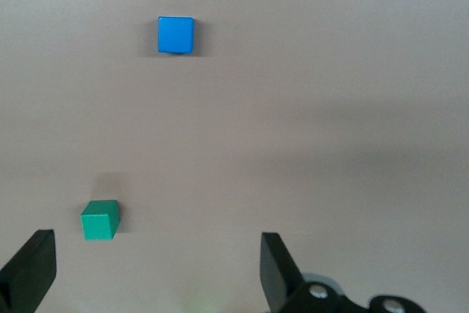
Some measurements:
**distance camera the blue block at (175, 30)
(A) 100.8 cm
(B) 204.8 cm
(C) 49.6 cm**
C

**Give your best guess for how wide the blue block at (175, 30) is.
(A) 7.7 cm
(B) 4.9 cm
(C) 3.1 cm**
B

